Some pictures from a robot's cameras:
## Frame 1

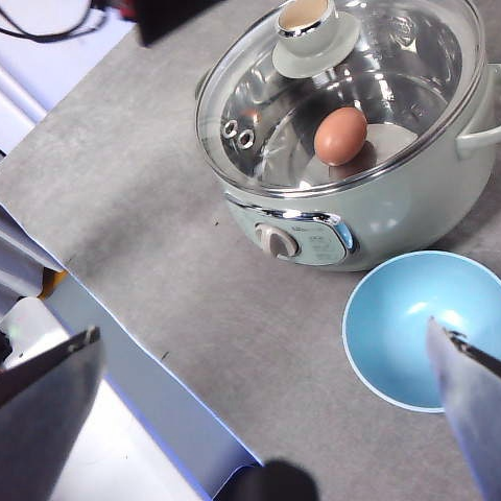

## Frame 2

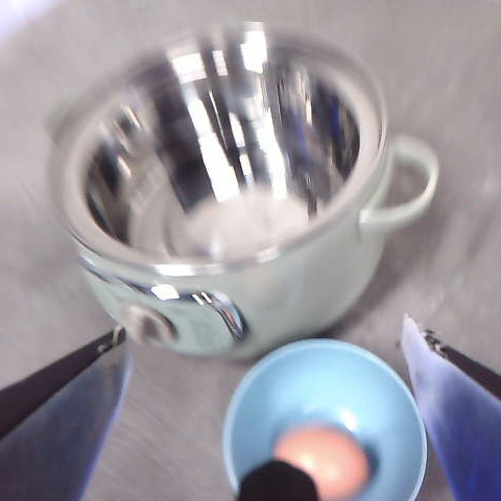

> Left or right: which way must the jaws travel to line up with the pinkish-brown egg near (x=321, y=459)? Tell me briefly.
For the pinkish-brown egg near (x=321, y=459), it's right.
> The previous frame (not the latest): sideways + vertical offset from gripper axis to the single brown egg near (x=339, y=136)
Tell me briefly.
Roughly 0.062 metres to the right and 0.015 metres up.
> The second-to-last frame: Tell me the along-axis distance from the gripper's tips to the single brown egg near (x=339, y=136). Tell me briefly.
Approx. 0.311 metres.
